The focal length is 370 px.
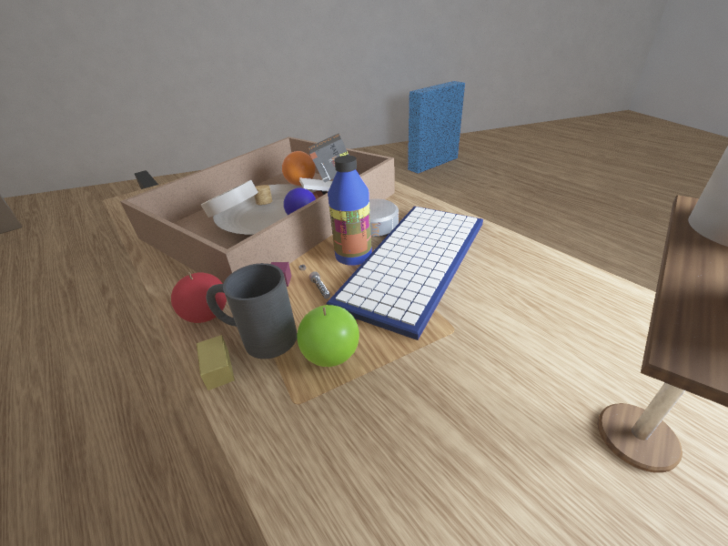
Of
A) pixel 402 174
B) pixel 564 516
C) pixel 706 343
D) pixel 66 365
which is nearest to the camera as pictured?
pixel 706 343

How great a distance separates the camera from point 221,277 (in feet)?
1.732

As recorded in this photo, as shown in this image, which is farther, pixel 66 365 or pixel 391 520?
pixel 66 365

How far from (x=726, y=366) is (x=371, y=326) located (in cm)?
33.2

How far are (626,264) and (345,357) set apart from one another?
1.639 metres

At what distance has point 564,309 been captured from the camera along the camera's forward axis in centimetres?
46.8

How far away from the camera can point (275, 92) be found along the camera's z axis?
2.572 metres

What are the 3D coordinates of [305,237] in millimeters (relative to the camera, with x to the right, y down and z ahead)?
(-95, -58, 592)

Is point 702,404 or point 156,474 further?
point 156,474

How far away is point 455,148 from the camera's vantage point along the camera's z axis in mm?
2581

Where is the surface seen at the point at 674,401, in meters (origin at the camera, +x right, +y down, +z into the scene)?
(0.245, 0.101, 0.288)

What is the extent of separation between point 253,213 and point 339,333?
0.425 m

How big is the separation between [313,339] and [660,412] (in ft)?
1.010

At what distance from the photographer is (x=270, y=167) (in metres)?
0.854

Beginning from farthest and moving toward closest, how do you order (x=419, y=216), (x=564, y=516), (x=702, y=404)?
(x=419, y=216) > (x=702, y=404) > (x=564, y=516)

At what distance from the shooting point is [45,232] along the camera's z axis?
6.826ft

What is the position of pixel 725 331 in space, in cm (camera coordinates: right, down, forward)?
(18.8, 3.1, 19.0)

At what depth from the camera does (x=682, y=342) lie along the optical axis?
18.6 cm

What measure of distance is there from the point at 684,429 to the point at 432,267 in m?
0.311

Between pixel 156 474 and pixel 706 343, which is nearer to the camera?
pixel 706 343

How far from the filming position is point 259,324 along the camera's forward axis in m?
0.396

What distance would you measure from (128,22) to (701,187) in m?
3.461

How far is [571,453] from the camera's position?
0.325 meters
